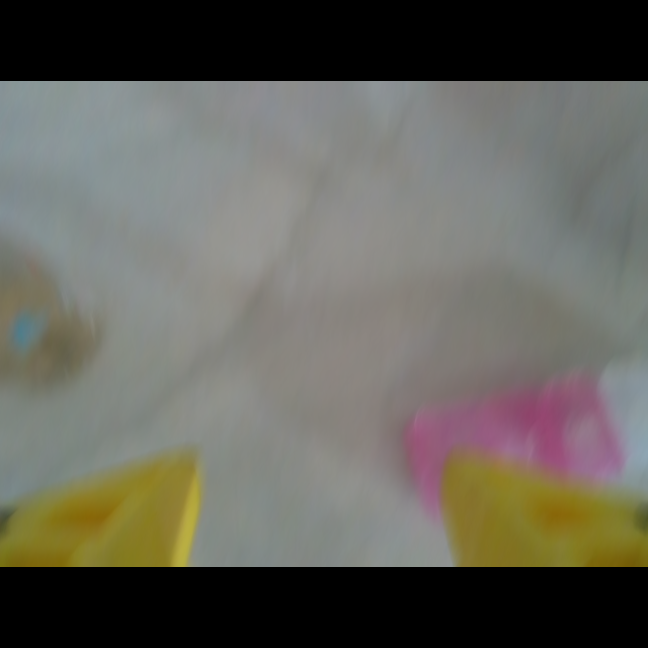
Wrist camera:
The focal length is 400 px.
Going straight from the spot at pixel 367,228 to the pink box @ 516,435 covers 4.7 in.
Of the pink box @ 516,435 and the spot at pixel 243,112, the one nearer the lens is the pink box @ 516,435.
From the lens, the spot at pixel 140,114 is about 8.5 in away.
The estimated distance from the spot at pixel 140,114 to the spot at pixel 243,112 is 2.2 in.
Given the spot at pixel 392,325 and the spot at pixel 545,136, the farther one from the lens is the spot at pixel 545,136.
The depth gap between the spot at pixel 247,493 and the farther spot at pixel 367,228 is 1.6 in.
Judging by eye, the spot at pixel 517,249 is 8.4 in from the camera.
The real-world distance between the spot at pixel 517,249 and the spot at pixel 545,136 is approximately 3.3 in.
